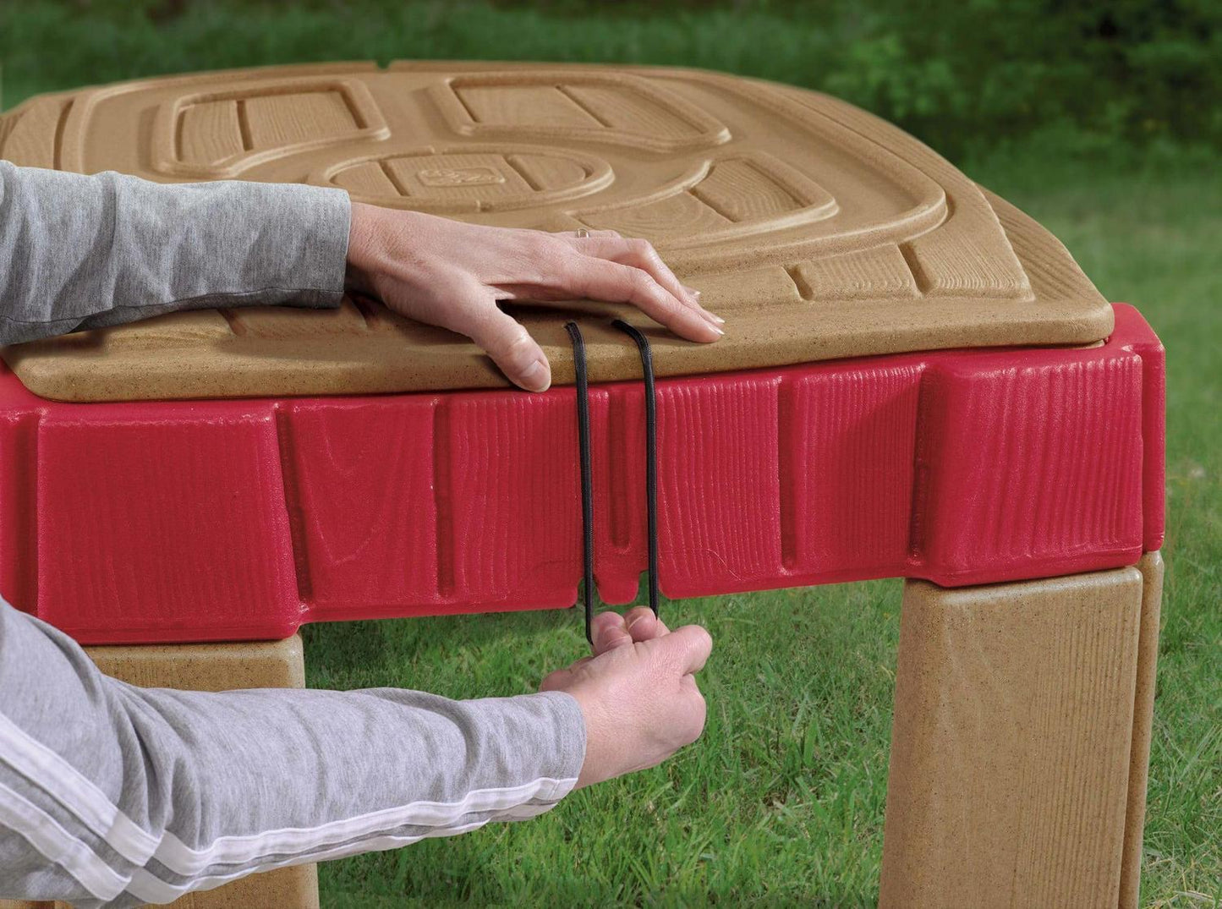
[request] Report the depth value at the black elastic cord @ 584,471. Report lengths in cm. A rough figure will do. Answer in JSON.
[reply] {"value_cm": 97}
